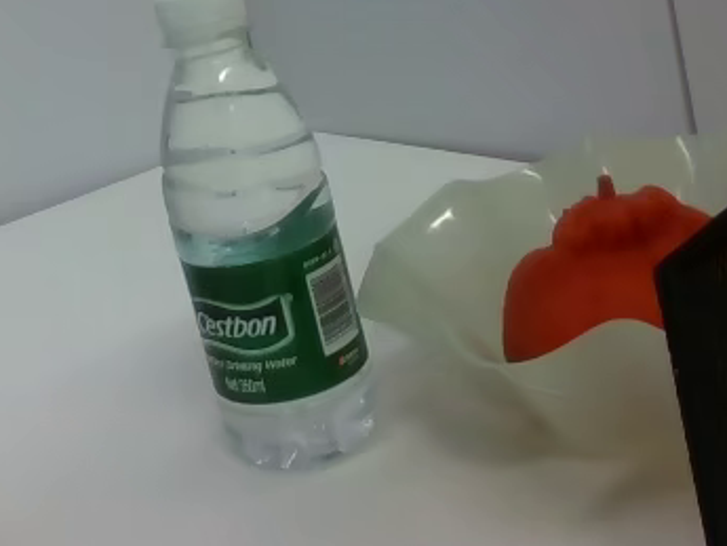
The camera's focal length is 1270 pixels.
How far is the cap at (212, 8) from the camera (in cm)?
43.8
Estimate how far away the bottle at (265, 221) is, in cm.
45.8
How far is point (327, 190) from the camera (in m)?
0.462
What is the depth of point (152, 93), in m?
0.970
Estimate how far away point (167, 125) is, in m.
0.465
